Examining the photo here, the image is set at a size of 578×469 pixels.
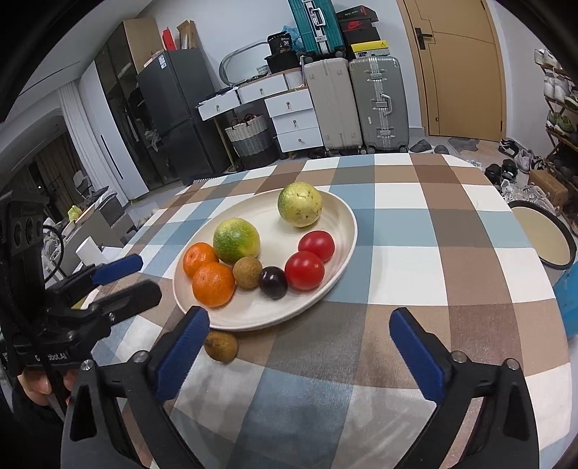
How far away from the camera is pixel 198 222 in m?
0.349

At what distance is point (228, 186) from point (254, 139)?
1.422 m

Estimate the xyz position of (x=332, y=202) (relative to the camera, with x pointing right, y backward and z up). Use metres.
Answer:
(0.036, -0.240, 0.052)

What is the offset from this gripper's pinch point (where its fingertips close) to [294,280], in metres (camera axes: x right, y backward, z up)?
(-0.005, -0.043, 0.013)

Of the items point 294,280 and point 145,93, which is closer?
point 294,280

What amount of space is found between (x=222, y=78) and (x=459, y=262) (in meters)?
2.391

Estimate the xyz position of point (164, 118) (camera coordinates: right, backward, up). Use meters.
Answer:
(-1.312, -1.565, 1.270)

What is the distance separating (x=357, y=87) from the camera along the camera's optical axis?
1.141m

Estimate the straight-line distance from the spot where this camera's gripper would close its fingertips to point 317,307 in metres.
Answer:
0.048

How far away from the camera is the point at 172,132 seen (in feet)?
5.493

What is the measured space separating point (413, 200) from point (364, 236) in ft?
0.300

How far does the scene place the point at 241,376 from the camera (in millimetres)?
143

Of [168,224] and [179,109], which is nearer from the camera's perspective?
[168,224]

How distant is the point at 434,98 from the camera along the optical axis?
1.320m

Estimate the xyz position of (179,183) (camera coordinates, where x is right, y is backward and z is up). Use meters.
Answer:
(-1.420, -2.254, 0.786)

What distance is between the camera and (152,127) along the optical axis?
5.700 feet

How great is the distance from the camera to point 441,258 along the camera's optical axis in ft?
0.564

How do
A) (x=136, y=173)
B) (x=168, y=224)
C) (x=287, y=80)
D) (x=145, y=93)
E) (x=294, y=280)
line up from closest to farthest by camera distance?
(x=294, y=280), (x=168, y=224), (x=287, y=80), (x=145, y=93), (x=136, y=173)

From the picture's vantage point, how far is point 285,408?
0.391 ft

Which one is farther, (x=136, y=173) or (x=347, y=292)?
(x=136, y=173)

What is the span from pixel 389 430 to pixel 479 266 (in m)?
0.155

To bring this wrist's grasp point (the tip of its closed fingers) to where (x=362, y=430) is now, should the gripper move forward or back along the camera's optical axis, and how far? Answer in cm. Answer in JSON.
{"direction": "back", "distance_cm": 3.3}

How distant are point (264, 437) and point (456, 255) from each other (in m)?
0.214

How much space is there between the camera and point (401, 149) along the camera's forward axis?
1.345m

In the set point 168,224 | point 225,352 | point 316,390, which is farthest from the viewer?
point 168,224

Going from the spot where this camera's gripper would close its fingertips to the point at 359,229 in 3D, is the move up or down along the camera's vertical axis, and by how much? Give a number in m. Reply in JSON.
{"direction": "up", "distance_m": 0.058}

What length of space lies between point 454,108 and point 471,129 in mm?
271
